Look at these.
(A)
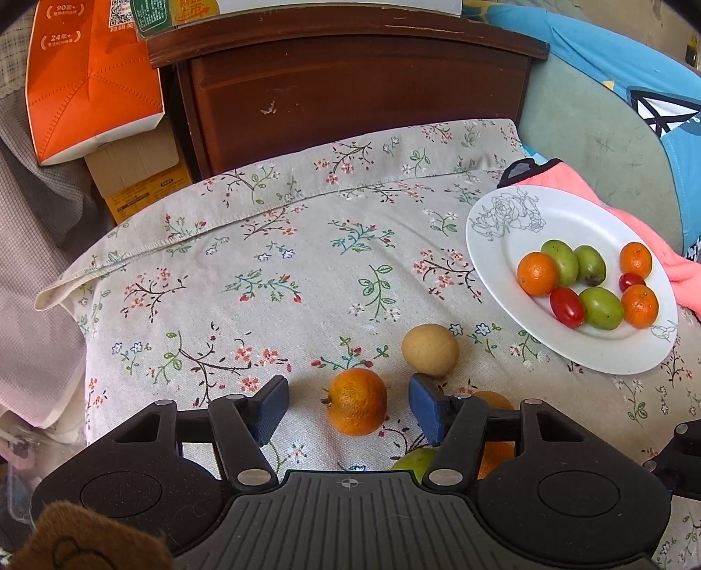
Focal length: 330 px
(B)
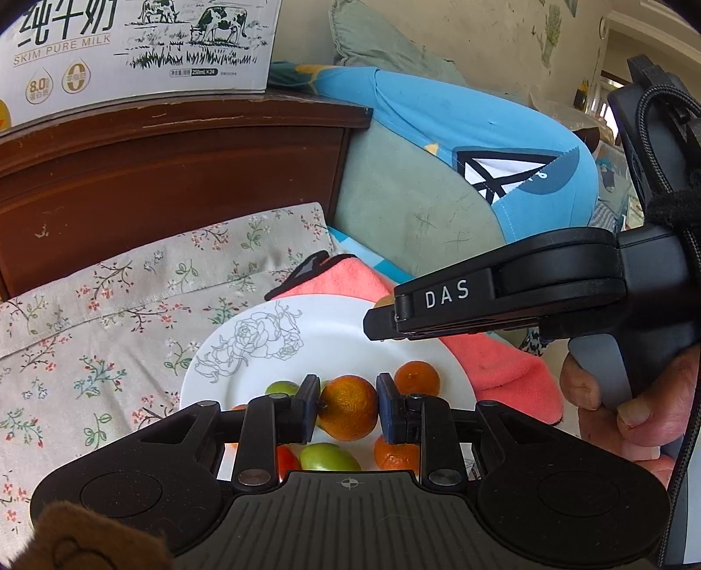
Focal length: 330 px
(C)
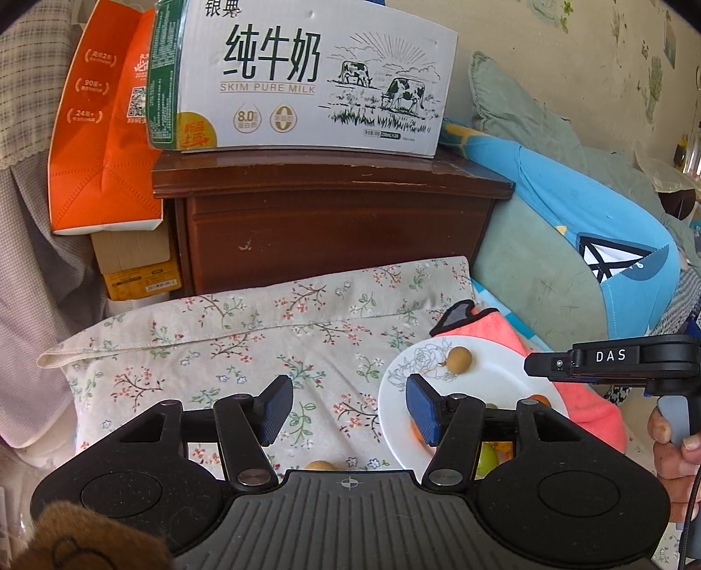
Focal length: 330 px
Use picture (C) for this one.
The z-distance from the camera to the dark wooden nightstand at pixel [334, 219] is 369 mm.
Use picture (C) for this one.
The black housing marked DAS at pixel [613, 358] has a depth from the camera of 137 mm.
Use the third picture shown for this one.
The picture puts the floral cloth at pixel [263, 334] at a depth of 351 mm.
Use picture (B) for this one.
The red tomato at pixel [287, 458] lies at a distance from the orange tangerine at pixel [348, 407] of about 67 mm.
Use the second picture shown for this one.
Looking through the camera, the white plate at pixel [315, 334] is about 262 mm away.
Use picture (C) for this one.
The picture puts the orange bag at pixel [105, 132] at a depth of 290 mm.
